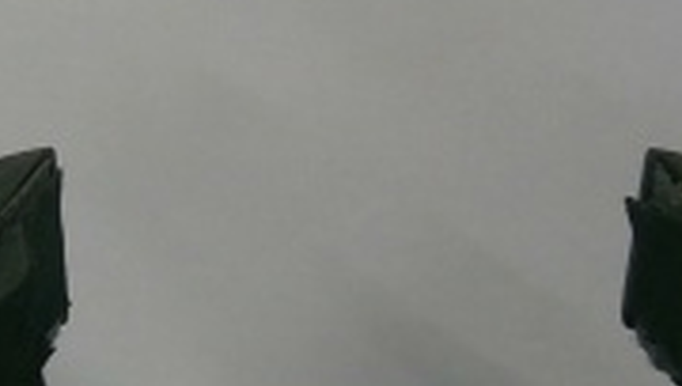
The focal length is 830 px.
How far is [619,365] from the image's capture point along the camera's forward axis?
158 mm

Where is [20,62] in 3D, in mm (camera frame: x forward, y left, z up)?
(188, 76, 31)

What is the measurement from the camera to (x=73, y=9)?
7.57 inches

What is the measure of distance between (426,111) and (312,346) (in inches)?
2.19

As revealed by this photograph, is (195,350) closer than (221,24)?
Yes

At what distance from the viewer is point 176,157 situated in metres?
0.18

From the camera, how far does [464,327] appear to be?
16.2 centimetres

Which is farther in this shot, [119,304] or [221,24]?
[221,24]

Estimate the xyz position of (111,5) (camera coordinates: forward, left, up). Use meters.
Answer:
(0.192, 0.055, 0.045)

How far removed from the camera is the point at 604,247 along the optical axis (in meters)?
0.17

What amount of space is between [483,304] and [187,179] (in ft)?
0.22

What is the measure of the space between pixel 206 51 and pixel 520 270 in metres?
0.08

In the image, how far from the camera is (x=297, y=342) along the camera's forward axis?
0.532 ft

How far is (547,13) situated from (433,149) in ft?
0.14

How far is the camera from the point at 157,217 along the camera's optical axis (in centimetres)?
17.3

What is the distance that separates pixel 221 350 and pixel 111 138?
0.05 meters

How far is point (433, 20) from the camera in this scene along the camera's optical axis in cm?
18.7

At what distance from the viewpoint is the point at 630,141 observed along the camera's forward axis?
0.17m

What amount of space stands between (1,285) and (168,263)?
9.3 cm

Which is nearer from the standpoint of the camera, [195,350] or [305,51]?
[195,350]

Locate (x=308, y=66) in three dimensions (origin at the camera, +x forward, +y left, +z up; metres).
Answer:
(0.184, 0.008, 0.029)
